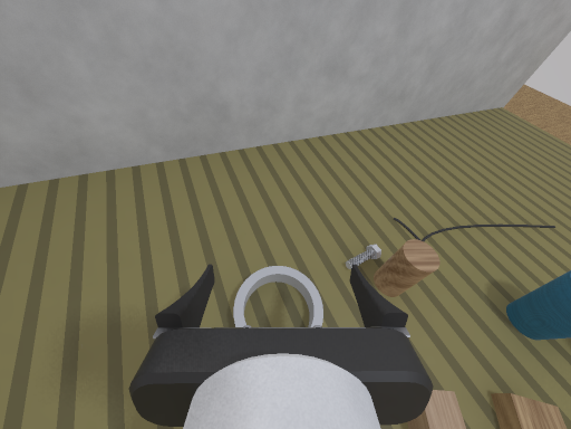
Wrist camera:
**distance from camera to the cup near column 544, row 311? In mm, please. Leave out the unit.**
258

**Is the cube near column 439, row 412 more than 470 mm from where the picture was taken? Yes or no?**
No

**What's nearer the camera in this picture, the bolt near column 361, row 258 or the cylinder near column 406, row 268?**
cylinder

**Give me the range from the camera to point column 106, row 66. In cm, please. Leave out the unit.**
27.4

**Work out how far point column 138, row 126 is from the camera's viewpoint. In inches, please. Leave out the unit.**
13.3

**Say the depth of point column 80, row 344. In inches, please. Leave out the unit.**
8.8

